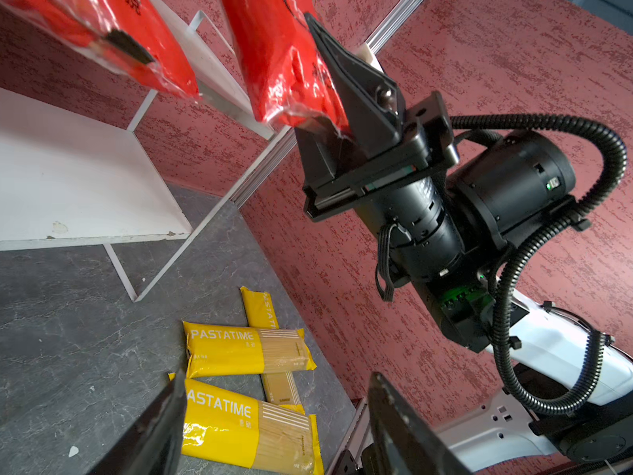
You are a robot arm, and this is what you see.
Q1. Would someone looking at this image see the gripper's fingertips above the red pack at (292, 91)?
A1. no

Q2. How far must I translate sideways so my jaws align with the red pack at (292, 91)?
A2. 0.3 inches to the right

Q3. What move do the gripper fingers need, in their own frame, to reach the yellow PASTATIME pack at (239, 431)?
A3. 2.1 inches to the left, 12.9 inches down, 6.7 inches forward

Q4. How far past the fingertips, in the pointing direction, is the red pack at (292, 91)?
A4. 3.1 inches

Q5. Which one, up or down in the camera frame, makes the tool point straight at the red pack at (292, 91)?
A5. up

